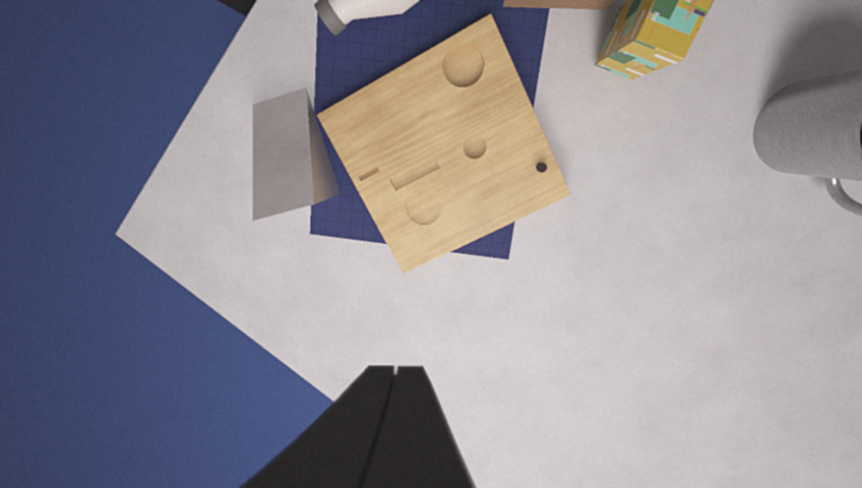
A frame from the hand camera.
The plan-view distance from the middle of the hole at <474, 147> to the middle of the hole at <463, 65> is 7.6 centimetres.
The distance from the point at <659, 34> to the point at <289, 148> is 32.5 centimetres.
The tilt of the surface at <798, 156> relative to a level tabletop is 90 deg.
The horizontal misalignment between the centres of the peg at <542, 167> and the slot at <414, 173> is 12.5 centimetres.
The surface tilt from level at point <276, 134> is 35 deg.
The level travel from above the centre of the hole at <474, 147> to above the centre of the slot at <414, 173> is 6.5 centimetres.
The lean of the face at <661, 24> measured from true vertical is 90 deg.
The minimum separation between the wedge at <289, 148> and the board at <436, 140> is 0.8 centimetres.
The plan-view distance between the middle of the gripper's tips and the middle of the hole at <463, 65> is 12.5 centimetres.
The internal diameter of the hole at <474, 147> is 2.3 centimetres.
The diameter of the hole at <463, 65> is 3.9 centimetres.
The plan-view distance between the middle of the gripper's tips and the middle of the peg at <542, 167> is 9.1 centimetres.
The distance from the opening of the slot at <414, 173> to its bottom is 0.4 centimetres.
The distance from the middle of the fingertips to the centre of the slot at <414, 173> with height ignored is 4.6 centimetres.
